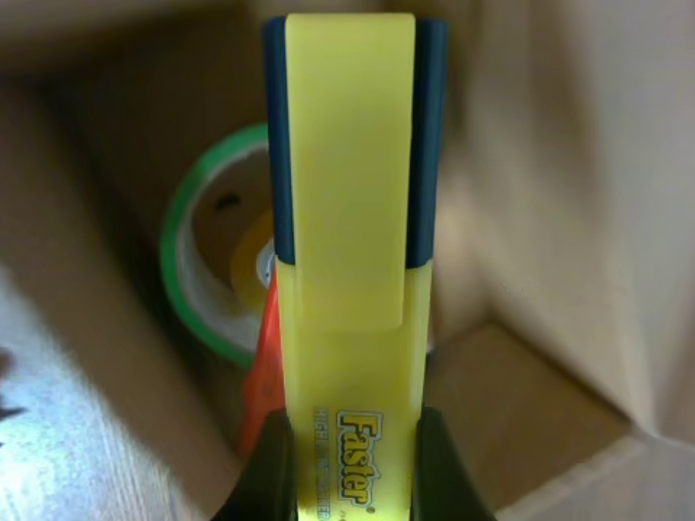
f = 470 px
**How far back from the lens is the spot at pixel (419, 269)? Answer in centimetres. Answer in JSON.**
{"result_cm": 7.0}

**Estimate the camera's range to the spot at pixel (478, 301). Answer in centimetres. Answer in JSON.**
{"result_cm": 24.3}

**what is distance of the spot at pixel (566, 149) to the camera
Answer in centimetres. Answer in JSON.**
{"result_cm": 13.4}

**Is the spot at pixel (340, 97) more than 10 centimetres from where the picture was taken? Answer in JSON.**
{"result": false}

